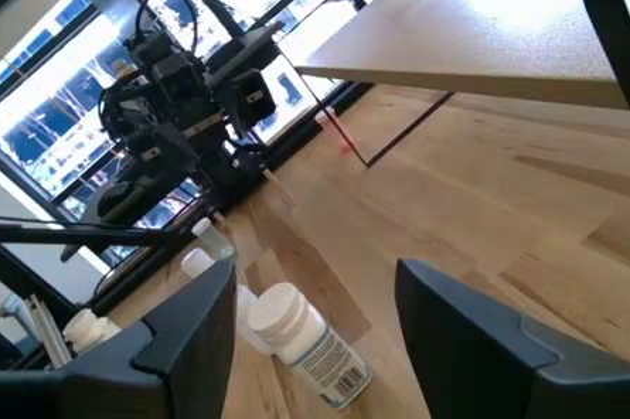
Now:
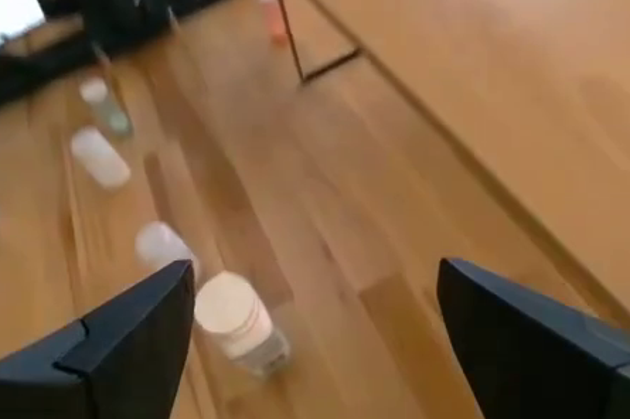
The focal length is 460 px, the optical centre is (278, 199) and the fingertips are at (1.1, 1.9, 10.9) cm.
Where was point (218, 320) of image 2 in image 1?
[262, 318]
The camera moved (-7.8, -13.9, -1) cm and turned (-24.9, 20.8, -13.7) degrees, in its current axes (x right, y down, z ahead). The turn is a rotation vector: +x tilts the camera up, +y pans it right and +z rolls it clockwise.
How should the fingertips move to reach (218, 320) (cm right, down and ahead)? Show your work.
Same point in image 1: (262, 318)
Lens distortion: small
Without the rotation = (262, 318) rotated by (24.9, -20.8, 13.7) degrees = (79, 86)
Parallax in y = 86 - 320 = -234 px
Pixels from centre = 86 - 199 = -113 px
Depth = (focal length · move down - pixels from centre · move ahead) / parallax = (460 · (-13.9) - (-113) · (-1)) / (-234) = (-6394 - 113) / (-234) = -6507 / (-234) = 27.8 cm
Right of the camera = (x - centre x) · depth / focal length = (218 - 278) · 27.8 / 460 = -3.6 cm
Down from the camera = (y - centre y) · depth / focal length = (320 - 199) · 27.8 / 460 = 7.3 cm
From the fingertips = (right, down, depth) - fingertips = (-3.6, 7.3, 27.8) - (1.1, 1.9, 10.9) = (-4.7, 5.4, 16.9) cm
Would closing now pinch that exact spot? no
